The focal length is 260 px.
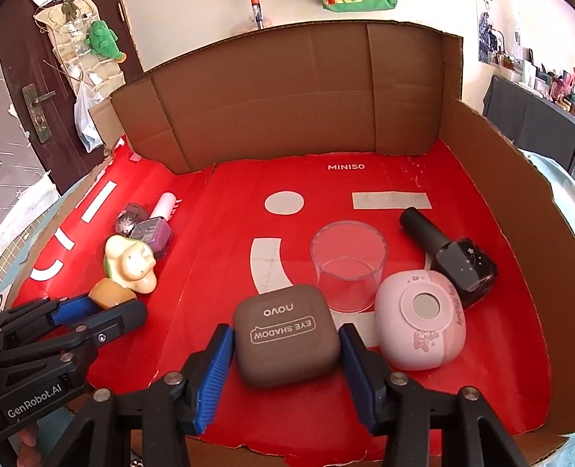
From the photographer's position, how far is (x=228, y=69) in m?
0.200

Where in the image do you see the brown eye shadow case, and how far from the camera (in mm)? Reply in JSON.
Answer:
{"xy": [286, 334], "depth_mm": 107}

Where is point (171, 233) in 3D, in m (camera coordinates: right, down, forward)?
(-0.098, -0.002, 0.202)

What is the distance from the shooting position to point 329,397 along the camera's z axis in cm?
10.0

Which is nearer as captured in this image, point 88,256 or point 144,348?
point 144,348

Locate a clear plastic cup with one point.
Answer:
(347, 262)

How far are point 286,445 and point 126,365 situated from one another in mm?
111

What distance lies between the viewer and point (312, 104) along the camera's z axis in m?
0.219

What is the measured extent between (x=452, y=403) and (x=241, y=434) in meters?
0.091

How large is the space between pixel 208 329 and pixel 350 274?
86mm

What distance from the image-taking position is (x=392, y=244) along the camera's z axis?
0.162 m

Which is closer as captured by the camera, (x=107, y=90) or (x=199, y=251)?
(x=199, y=251)

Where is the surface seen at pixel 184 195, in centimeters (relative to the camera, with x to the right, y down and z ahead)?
(-10.8, -4.2, 25.3)

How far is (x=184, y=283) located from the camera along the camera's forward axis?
0.535 feet

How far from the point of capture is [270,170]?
0.824 feet

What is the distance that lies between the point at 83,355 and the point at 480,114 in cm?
27.5

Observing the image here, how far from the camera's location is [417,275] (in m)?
0.113

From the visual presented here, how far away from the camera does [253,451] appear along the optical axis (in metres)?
0.079

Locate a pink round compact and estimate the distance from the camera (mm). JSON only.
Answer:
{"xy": [421, 321], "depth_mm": 96}

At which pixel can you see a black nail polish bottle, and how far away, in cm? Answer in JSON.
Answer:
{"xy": [452, 255], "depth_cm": 12.2}

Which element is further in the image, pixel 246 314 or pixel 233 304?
pixel 233 304
